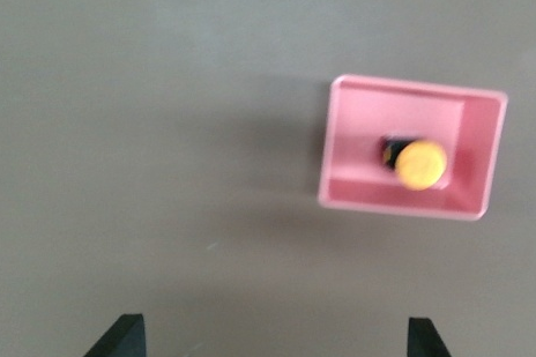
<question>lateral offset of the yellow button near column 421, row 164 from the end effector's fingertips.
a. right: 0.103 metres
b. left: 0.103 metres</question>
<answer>a</answer>
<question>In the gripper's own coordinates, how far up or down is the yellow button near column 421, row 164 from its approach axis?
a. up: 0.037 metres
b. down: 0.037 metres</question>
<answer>a</answer>
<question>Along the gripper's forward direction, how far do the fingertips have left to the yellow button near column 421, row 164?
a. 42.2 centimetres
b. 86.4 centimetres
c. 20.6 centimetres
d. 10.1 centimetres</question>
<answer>c</answer>
